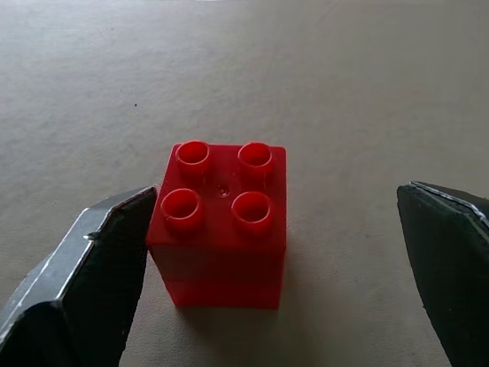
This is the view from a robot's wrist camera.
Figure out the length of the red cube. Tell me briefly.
It measures roughly 4.7 centimetres.
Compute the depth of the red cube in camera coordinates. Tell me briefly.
Looks like 8.4 centimetres.
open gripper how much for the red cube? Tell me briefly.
That'd be about 3.2 centimetres.
